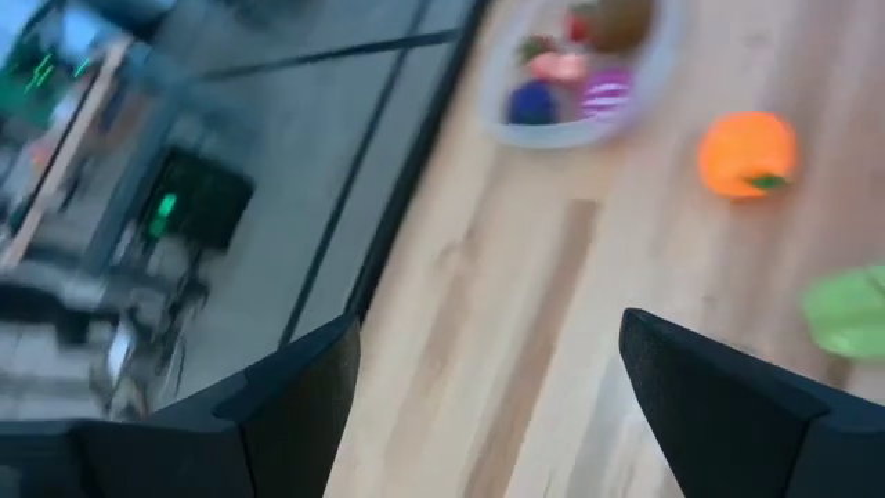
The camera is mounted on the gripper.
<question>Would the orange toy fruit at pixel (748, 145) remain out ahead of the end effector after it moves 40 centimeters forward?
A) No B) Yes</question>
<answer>A</answer>
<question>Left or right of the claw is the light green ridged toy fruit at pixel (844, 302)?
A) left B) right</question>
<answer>B</answer>
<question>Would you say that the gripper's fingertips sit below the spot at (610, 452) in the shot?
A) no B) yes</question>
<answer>A</answer>
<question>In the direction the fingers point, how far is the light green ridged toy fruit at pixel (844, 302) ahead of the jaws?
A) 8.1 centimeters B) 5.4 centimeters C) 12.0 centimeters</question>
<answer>C</answer>
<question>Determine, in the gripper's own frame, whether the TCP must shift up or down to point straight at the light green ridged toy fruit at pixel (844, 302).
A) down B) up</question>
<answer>A</answer>
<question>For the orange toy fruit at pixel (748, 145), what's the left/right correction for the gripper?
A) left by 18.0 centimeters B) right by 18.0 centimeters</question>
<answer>B</answer>
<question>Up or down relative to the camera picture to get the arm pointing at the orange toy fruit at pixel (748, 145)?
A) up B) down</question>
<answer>A</answer>
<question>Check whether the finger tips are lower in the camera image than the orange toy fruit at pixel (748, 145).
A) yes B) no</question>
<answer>A</answer>
